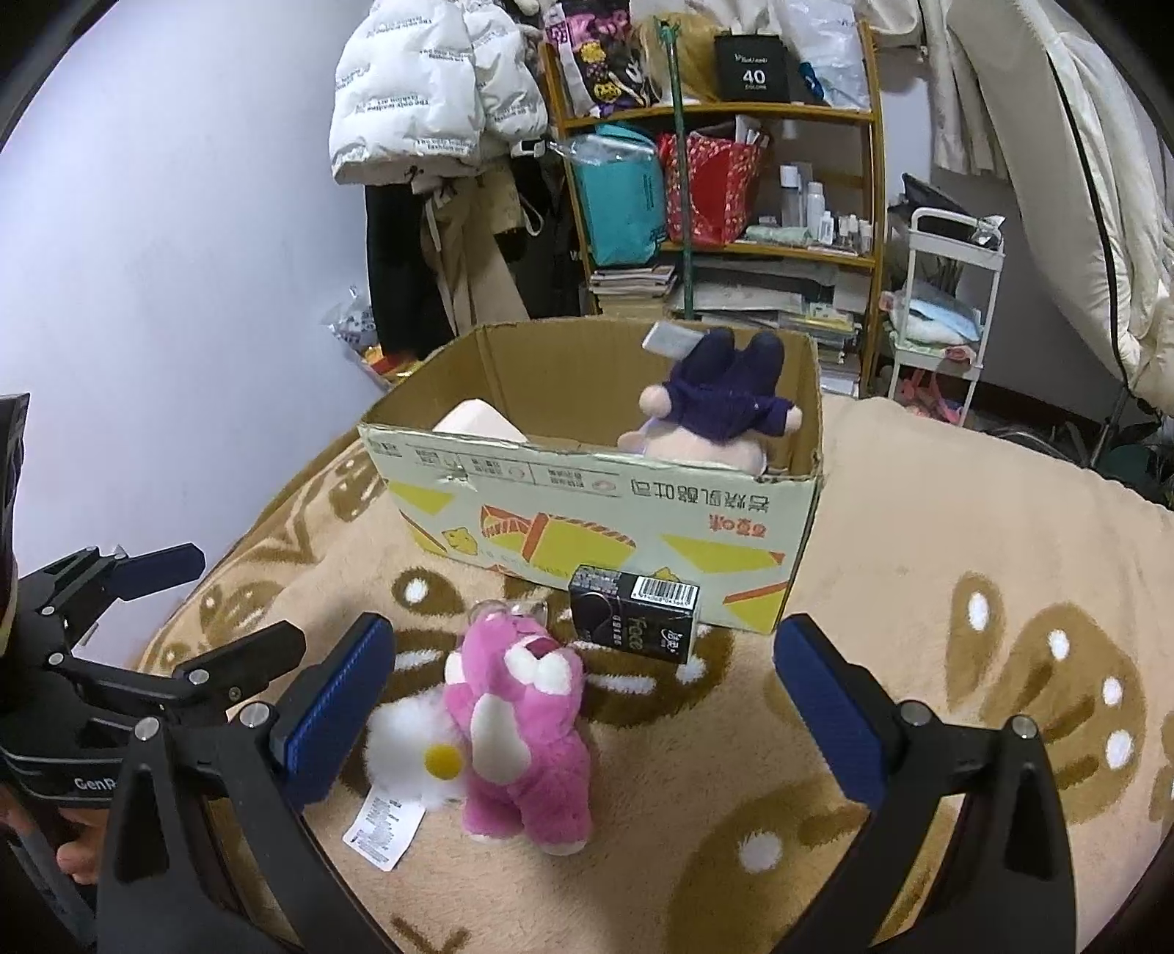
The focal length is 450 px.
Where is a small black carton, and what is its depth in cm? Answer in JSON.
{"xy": [635, 613], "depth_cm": 21.1}
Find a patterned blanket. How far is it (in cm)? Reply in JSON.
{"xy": [917, 558], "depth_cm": 23.7}
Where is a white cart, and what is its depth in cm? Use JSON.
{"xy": [946, 293], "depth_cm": 68.5}
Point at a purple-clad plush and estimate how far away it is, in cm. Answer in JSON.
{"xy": [722, 403], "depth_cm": 15.9}
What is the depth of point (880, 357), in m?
0.82
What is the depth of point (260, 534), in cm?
39.1
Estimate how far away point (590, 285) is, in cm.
100.8
